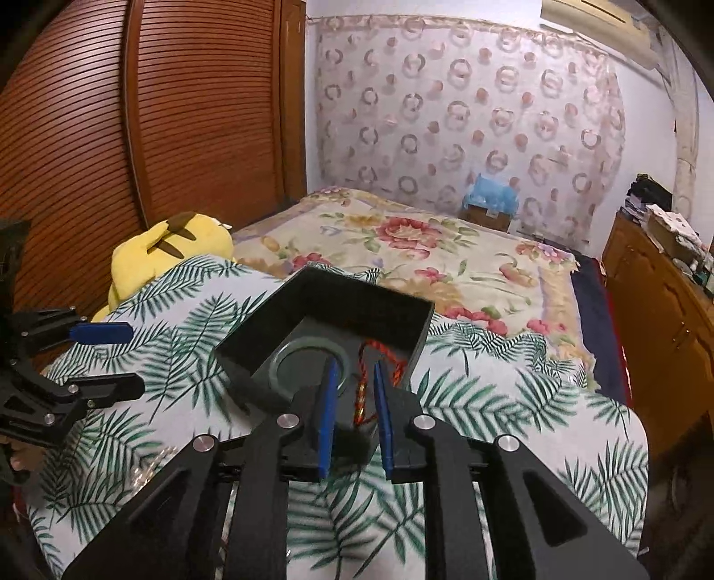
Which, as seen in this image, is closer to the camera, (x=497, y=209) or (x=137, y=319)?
(x=137, y=319)

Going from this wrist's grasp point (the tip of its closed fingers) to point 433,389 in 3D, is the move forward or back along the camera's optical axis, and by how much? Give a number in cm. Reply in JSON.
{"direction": "forward", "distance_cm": 9.0}

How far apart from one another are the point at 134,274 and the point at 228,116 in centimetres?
74.0

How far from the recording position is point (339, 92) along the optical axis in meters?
1.652

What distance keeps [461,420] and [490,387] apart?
0.043m

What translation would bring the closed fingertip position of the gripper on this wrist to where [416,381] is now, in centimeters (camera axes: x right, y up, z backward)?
(5.1, -3.3, -9.6)

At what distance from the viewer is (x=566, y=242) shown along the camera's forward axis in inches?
59.20

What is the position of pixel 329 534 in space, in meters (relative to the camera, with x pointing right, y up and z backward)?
(-0.017, -0.150, -0.129)

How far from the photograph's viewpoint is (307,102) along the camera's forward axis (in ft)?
5.706

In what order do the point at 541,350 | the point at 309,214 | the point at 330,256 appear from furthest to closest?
1. the point at 309,214
2. the point at 330,256
3. the point at 541,350

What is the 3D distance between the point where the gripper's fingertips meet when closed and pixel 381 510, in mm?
104

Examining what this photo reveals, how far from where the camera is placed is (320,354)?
248 mm

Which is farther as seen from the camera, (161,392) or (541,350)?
(541,350)

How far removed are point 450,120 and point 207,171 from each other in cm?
155.1

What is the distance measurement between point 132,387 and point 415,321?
21.8 cm

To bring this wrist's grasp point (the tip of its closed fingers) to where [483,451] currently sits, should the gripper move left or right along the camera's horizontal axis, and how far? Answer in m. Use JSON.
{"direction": "right", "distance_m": 0.038}

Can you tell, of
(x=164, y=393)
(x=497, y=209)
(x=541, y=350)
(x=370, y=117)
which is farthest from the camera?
(x=370, y=117)

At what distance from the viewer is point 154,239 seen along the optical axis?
0.542 metres

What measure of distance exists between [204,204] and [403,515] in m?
1.087

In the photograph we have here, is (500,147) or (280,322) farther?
(500,147)

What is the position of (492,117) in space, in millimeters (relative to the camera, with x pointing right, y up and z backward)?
(907, 1215, -1352)

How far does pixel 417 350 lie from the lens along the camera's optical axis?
183 millimetres

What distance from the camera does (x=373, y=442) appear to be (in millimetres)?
147

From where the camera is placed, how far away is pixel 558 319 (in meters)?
0.689

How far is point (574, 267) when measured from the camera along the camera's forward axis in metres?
0.921

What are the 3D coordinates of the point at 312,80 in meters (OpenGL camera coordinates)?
(-0.341, 1.749, -1.637)

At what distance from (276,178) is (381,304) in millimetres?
1192
